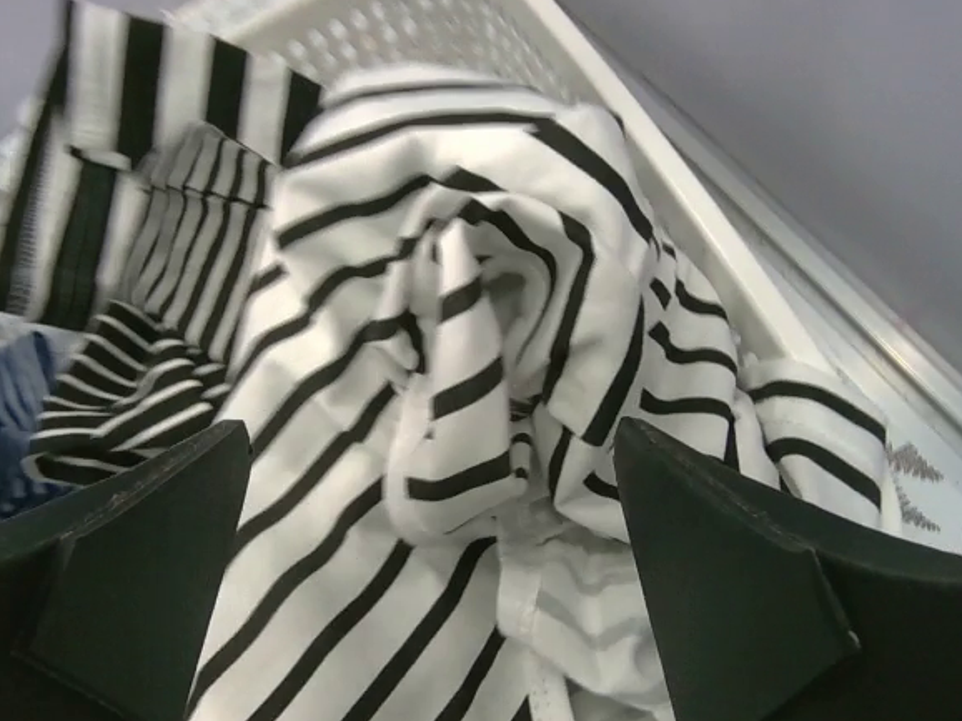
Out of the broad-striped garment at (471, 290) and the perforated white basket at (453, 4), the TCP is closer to the broad-striped garment.
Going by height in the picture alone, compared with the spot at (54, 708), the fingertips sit higher.
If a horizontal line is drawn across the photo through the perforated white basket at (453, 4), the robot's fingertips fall below it.
